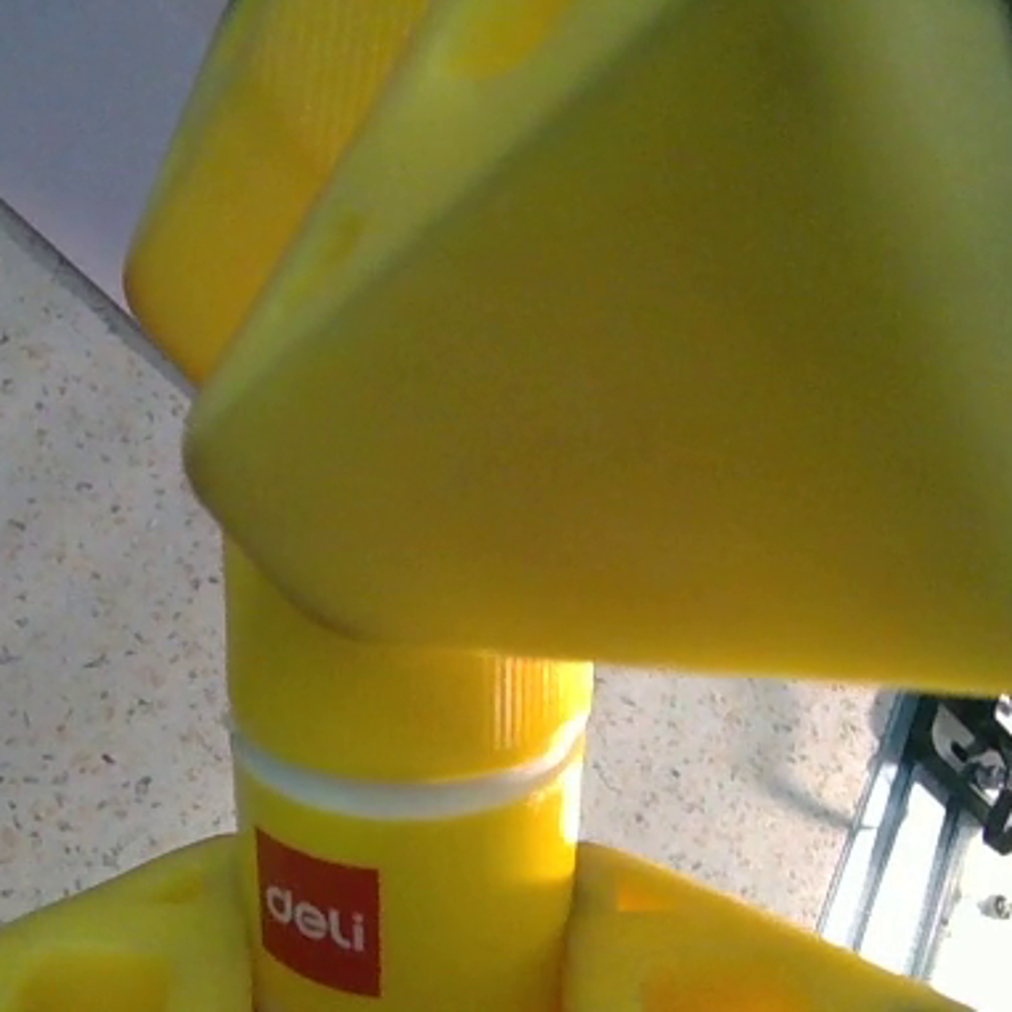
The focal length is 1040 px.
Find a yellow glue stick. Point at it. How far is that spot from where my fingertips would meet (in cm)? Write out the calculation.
Where the fingertips would meet: at (408, 907), depth ~ 9.3 cm
Yellow glue stick: at (404, 774), depth ~ 6.4 cm
Ahead = object depth - fingertip depth = 6.4 - 9.3 = -2.9 cm
Right of the fingertips ~ -0.1 cm
Down from the fingertips ~ -1.9 cm
Straight-line distance = sqrt(ahead**2 + right**2 + down**2) = sqrt((-2.9)**2 + (-0.1)**2 + (-1.9)**2) = 3.5 cm
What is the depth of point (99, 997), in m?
0.073
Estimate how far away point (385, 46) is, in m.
0.086
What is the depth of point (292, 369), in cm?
5.1
